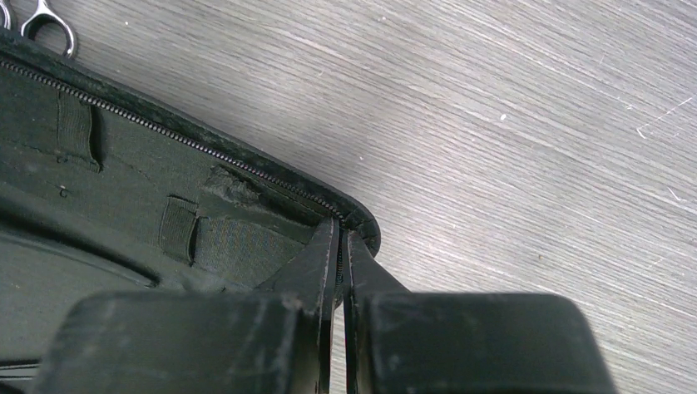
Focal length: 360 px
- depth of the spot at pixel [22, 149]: 17.6 cm
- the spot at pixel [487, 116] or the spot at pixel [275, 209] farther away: the spot at pixel [487, 116]
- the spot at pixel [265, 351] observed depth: 3.5 cm
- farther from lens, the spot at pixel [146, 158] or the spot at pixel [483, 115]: the spot at pixel [483, 115]
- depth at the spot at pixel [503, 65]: 21.7 cm
